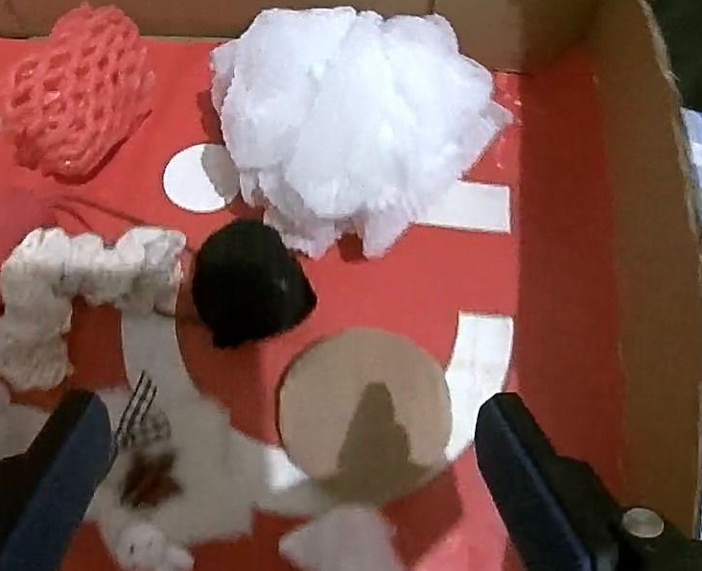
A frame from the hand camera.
camera to pixel x=174, y=569 distance pls
Use cm. Leave out the unit.
15.9
How much distance separates the camera from pixel x=344, y=234, in cm? Leave out the unit.
21.8
Distance between pixel x=344, y=234 and pixel x=309, y=525 please
Use cm. Leave out the unit.
10.5
Which one's nearer, pixel x=309, y=525 or pixel x=202, y=233?
pixel x=309, y=525
